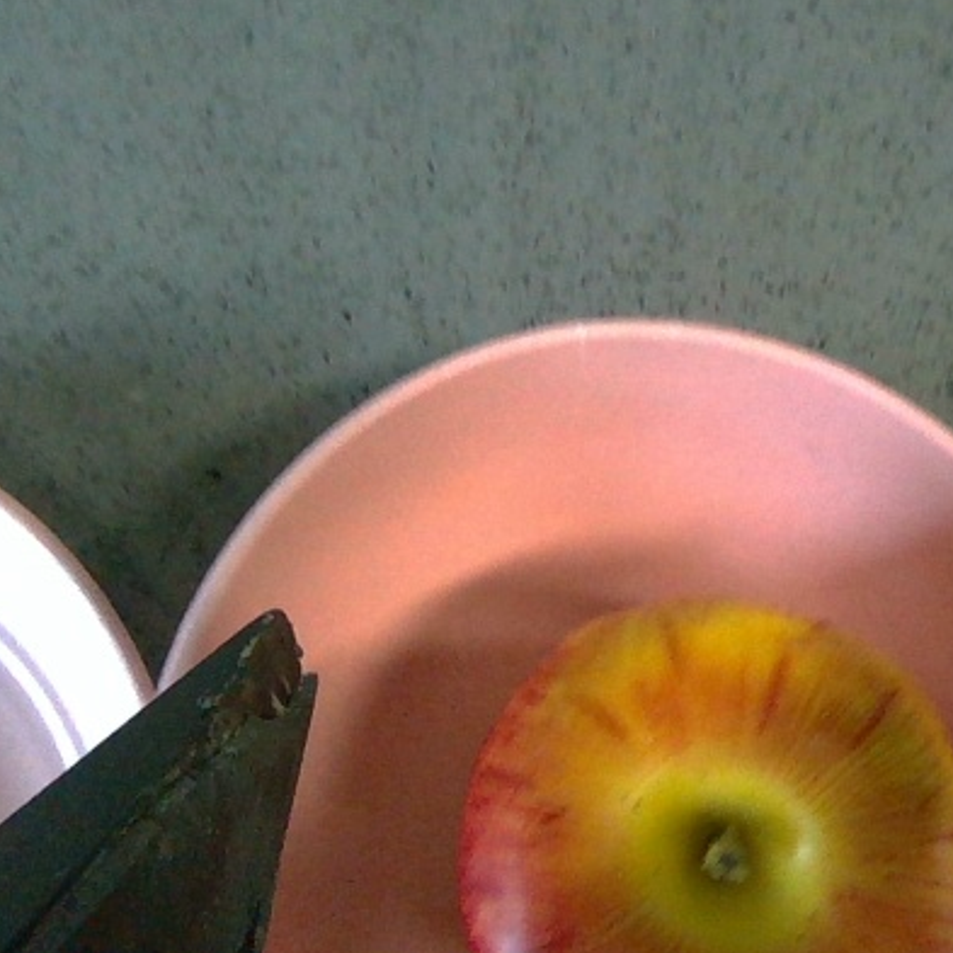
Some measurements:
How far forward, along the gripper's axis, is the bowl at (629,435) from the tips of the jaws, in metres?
roughly 0.062 metres

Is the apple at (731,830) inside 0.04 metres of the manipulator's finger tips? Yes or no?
yes

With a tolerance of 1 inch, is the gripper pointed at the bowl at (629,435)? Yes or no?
yes

